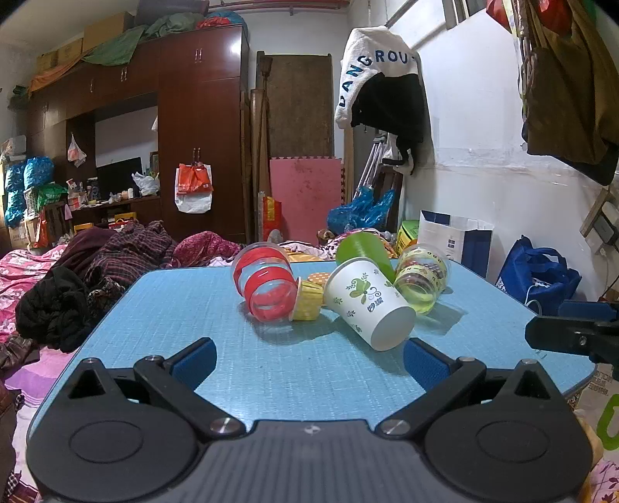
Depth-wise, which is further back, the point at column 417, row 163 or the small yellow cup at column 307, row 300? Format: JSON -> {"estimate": "point at column 417, row 163"}
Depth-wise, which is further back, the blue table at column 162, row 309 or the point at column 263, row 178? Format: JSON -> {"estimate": "point at column 263, row 178"}
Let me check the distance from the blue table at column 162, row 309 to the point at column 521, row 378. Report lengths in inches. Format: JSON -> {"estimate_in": 14.5}
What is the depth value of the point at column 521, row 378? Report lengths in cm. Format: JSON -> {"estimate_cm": 7.2}
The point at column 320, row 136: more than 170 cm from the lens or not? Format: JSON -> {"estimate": true}
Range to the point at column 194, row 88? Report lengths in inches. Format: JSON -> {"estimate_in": 78.0}
